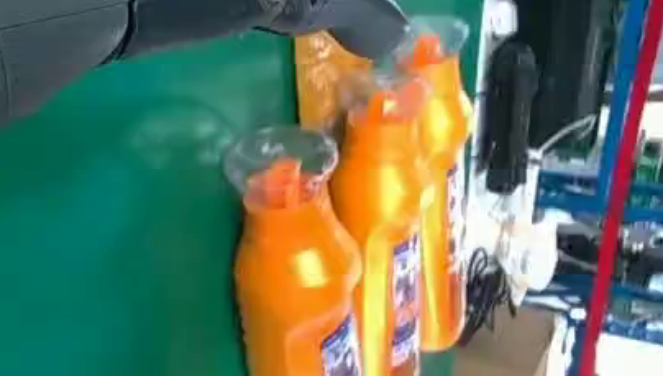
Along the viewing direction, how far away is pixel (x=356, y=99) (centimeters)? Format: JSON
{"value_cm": 49.4}

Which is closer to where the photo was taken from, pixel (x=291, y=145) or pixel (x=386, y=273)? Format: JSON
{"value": "pixel (x=291, y=145)"}

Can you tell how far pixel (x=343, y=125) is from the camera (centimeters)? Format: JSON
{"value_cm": 50.4}

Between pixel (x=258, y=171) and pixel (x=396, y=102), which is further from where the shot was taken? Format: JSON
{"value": "pixel (x=396, y=102)"}

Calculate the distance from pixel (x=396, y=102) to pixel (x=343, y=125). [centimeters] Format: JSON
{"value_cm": 4.3}

